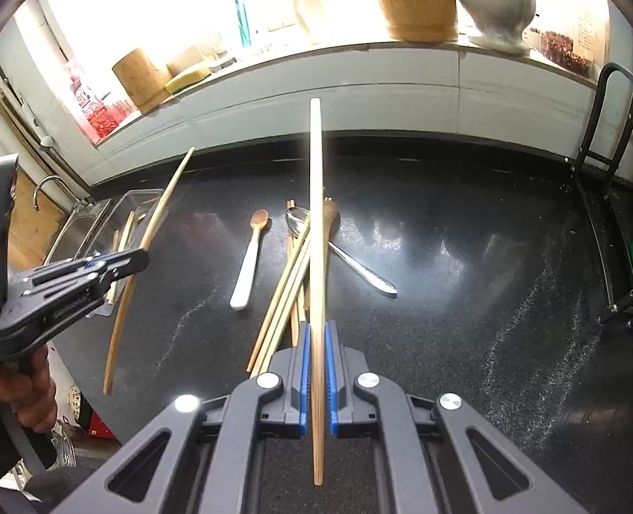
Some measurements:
(1) Nearer to camera: point (416, 328), or point (268, 240)?
A. point (416, 328) B. point (268, 240)
Solution: A
(2) Straight-line distance, point (268, 240) to point (416, 328)?
A. 449 mm B. 205 mm
Solution: B
(3) Estimate how far from the lens point (275, 369) is.
A. 88 mm B. 167 mm
Solution: A
(4) So how far is point (287, 107) from point (222, 67)?
A. 222 mm B. 139 mm
Solution: B
(5) how far away is point (312, 56) from the camera in this shot
A. 144 mm B. 491 mm C. 266 mm
Solution: C
